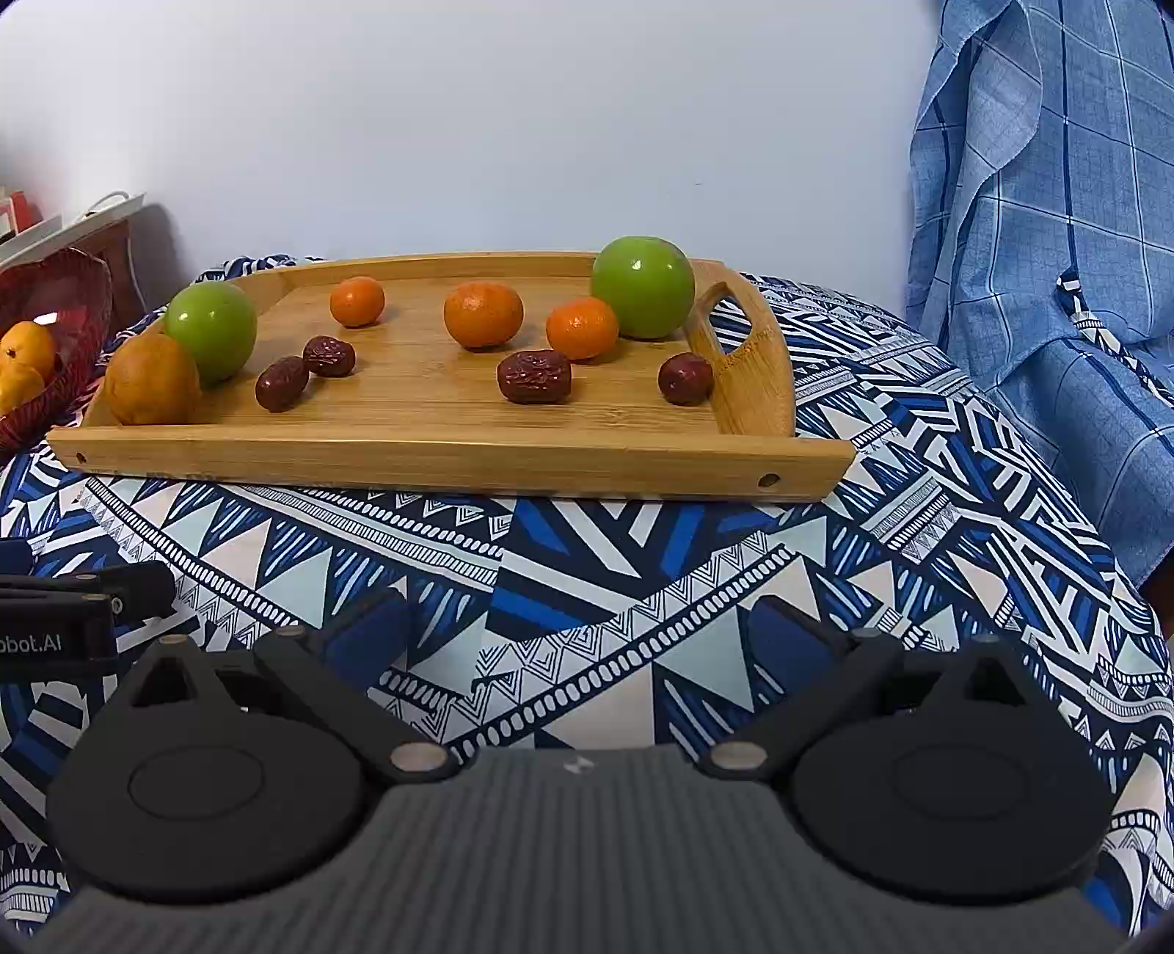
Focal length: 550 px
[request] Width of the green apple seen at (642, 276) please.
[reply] 5.5 cm
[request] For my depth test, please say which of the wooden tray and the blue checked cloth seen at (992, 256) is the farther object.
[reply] The blue checked cloth
